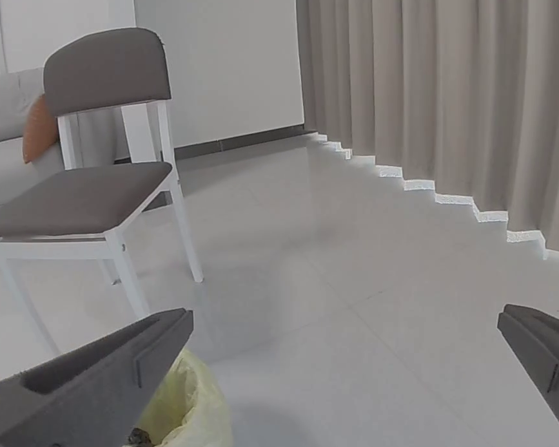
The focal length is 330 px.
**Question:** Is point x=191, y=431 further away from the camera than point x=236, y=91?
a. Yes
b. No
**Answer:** b

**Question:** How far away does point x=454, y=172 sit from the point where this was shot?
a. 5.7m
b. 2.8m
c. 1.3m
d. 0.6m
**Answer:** c

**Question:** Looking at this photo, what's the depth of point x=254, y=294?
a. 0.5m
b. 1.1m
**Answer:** b

